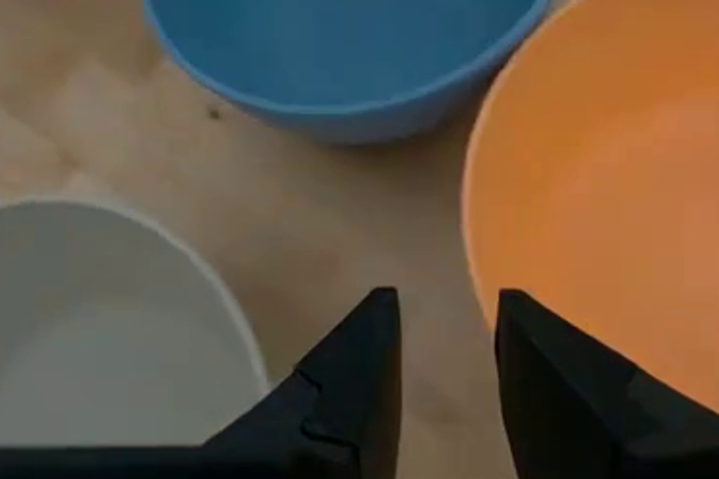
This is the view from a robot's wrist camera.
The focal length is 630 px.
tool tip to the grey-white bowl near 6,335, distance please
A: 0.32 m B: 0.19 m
B: 0.19 m
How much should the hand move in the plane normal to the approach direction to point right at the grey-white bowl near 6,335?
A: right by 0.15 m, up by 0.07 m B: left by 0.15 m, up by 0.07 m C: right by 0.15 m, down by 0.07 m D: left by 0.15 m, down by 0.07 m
D: left by 0.15 m, down by 0.07 m
